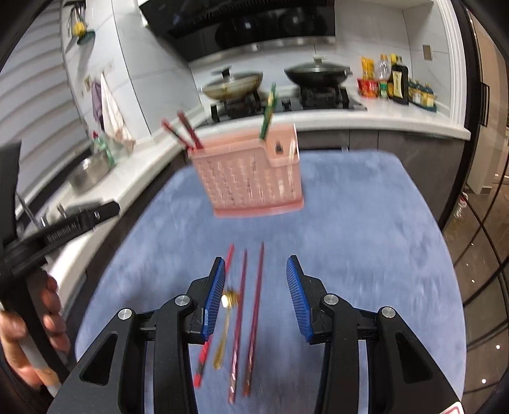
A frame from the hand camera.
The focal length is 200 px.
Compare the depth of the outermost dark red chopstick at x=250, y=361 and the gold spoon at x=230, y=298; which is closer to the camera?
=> The outermost dark red chopstick.
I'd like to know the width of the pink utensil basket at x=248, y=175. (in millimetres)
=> ~177 millimetres.
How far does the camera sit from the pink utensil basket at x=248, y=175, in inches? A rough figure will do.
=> ~13 inches.
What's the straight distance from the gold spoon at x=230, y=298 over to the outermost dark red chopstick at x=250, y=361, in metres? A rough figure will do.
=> ~0.09 metres.
